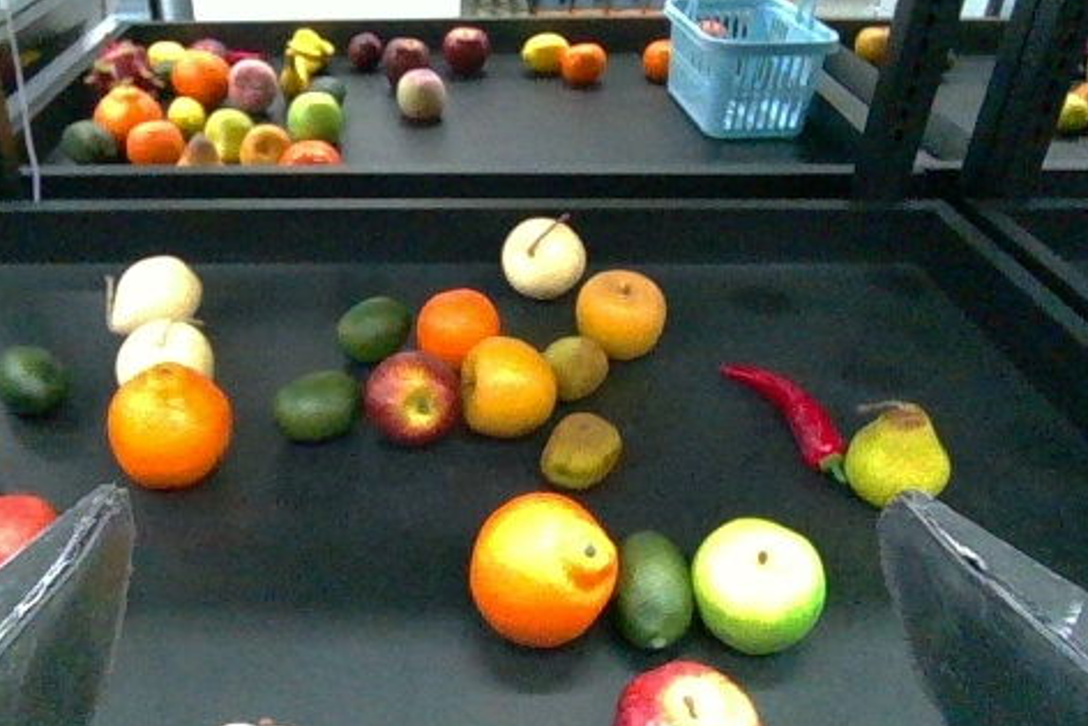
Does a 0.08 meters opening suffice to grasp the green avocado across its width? yep
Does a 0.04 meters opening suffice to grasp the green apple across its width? nope
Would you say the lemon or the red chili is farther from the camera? lemon
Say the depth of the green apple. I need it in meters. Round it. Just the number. 0.56
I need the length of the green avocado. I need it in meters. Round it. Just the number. 0.08
